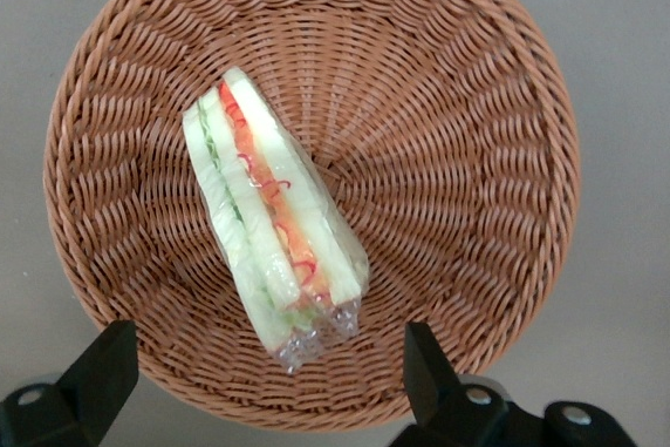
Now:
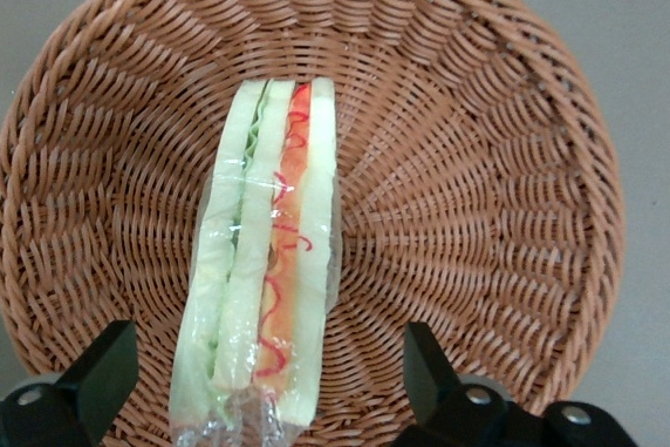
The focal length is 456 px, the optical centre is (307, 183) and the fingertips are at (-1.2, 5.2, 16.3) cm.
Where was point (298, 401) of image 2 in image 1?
[341, 283]
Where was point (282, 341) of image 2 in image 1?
[304, 253]
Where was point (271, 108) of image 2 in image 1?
[210, 116]
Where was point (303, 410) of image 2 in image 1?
[348, 286]
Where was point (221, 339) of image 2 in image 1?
[265, 280]
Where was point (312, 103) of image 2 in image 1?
[234, 94]
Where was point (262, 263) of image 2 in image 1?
[265, 217]
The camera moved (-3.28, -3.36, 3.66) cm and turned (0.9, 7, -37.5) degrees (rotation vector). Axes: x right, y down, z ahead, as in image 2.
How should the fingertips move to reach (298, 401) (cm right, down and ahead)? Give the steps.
Same point in image 1: (341, 283)
Lens distortion: small
Without the rotation = (341, 283) rotated by (-0.9, -7, 37.5) degrees = (218, 273)
Shift in y = 273 - 401 = -128 px
Pixels from centre = 273 - 183 = 90 px
Depth = (focal length * move down - pixels from centre * move ahead) / shift = (456 * (-3.36) - 90 * 3.66) / (-128) = (-1532.16 - 329.4) / (-128) = -1861.56 / (-128) = 14.5 cm
Right of the camera = (x - centre x) * depth / focal length = (298 - 307) * 14.5 / 456 = -0.3 cm
Down from the camera = (y - centre y) * depth / focal length = (401 - 183) * 14.5 / 456 = 6.9 cm
Offset = (right, down, depth) - fingertips = (-0.3, 6.9, 14.5) - (-1.2, 5.2, 16.3) = (0.9, 1.7, -1.8) cm
Between the fingers? maybe
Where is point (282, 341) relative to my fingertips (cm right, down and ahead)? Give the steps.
Same point in image 1: (304, 253)
Lens distortion: small
Without the rotation = (304, 253) rotated by (-0.9, -7, 37.5) degrees = (207, 227)
Shift in y = 227 - 341 = -114 px
Pixels from centre = 227 - 183 = 44 px
Depth = (focal length * move down - pixels from centre * move ahead) / shift = (456 * (-3.36) - 44 * 3.66) / (-114) = (-1532.16 - 161.04) / (-114) = -1693.2 / (-114) = 14.9 cm
Right of the camera = (x - centre x) * depth / focal length = (282 - 307) * 14.9 / 456 = -0.8 cm
Down from the camera = (y - centre y) * depth / focal length = (341 - 183) * 14.9 / 456 = 5.2 cm
Offset = (right, down, depth) - fingertips = (-0.8, 5.2, 14.9) - (-1.2, 5.2, 16.3) = (0.4, 0.0, -1.4) cm
Between the fingers? yes
